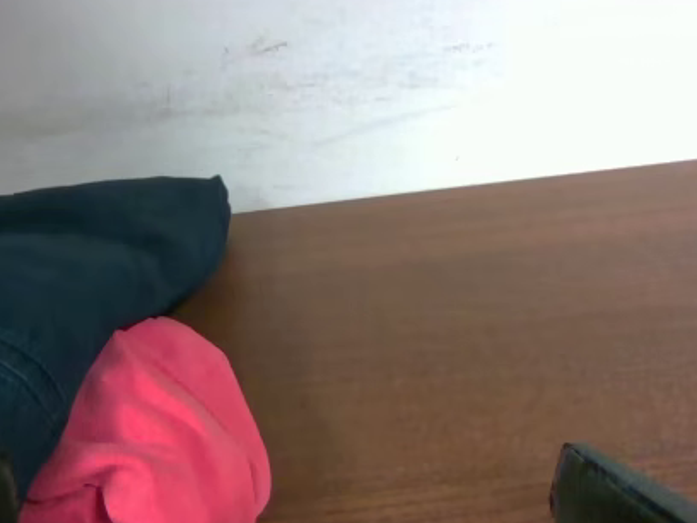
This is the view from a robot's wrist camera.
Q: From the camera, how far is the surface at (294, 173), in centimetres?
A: 61 centimetres
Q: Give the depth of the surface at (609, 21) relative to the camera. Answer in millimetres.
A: 558 millimetres
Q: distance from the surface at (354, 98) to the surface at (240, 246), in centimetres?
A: 19 centimetres
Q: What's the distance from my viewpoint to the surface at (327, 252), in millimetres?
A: 518 millimetres
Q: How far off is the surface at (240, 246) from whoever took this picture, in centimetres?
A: 54 centimetres
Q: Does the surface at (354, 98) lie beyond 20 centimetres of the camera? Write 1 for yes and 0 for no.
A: 1
